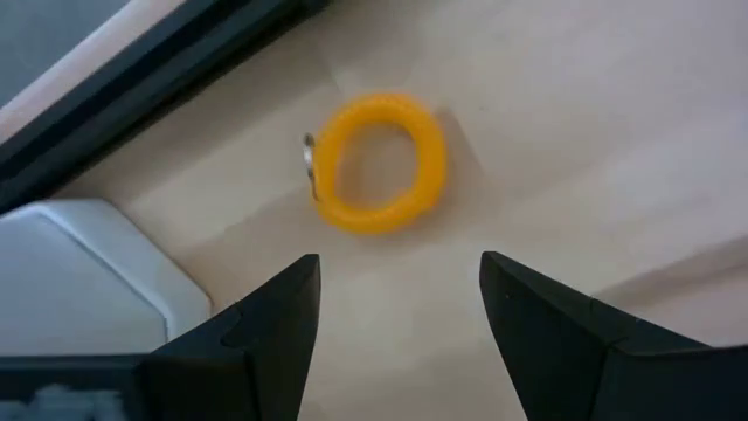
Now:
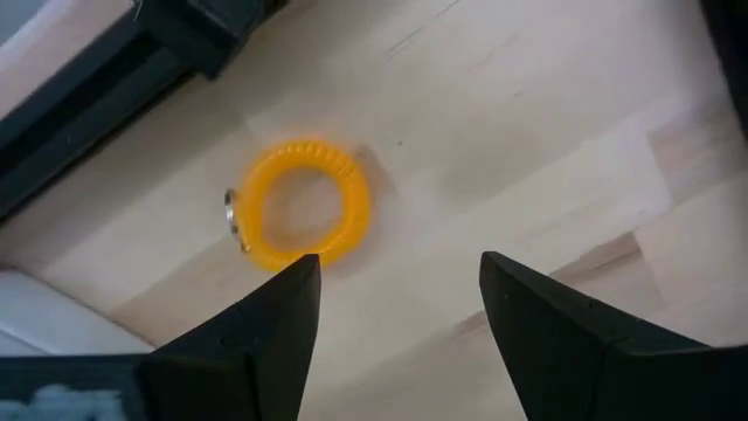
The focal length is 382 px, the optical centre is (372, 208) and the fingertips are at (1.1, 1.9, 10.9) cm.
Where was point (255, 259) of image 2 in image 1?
[324, 210]
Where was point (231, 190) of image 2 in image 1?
[311, 136]
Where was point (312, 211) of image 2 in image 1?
[386, 168]
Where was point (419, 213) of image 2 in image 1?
[496, 184]
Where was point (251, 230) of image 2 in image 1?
[325, 181]
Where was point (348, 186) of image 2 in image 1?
[425, 147]
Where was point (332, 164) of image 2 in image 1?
[412, 122]
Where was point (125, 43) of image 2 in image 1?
out of view
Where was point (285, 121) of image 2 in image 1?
[372, 75]
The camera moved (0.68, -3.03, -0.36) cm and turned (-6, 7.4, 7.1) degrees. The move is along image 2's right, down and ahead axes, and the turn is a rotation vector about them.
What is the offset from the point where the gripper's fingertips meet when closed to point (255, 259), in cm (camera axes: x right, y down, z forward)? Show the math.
Match in image 1: (324, 210)
Lens distortion: small
With the camera's turn undone = (324, 210) rotated by (6, -7.4, -7.1) degrees = (271, 179)
Disparity in y = 179 − 259 = -80 px
Pixels from centre = 179 − 208 = -29 px
Depth = (focal length × move down − pixels from centre × move ahead) ÷ disparity = (382 × (-3.03) − (-29) × (-0.36)) ÷ (-80) = (-1157.46 − 10.44) ÷ (-80) = -1167.9 ÷ (-80) = 14.6 cm
Right of the camera = (x − centre x) × depth ÷ focal length = (255 − 372) × 14.6 ÷ 382 = -4.5 cm
Down from the camera = (y − centre y) × depth ÷ focal length = (259 − 208) × 14.6 ÷ 382 = 1.9 cm
Offset = (right, down, depth) − fingertips = (-4.5, 1.9, 14.6) − (1.1, 1.9, 10.9) = (-5.6, 0.0, 3.7) cm
Between the fingers? no
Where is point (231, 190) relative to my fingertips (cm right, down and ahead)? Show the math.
Match in image 1: (311, 136)
Lens distortion: small
With the camera's turn undone = (311, 136) rotated by (6, -7.4, -7.1) degrees = (245, 102)
Disparity in y = 102 − 190 = -88 px
Pixels from centre = 102 − 208 = -106 px
Depth = (focal length × move down − pixels from centre × move ahead) ÷ disparity = (382 × (-3.03) − (-106) × (-0.36)) ÷ (-88) = (-1157.46 − 38.16) ÷ (-88) = -1195.62 ÷ (-88) = 13.6 cm
Right of the camera = (x − centre x) × depth ÷ focal length = (231 − 372) × 13.6 ÷ 382 = -5.0 cm
Down from the camera = (y − centre y) × depth ÷ focal length = (190 − 208) × 13.6 ÷ 382 = -0.6 cm
Offset = (right, down, depth) − fingertips = (-5.0, -0.6, 13.6) − (1.1, 1.9, 10.9) = (-6.1, -2.5, 2.7) cm
Between the fingers? no
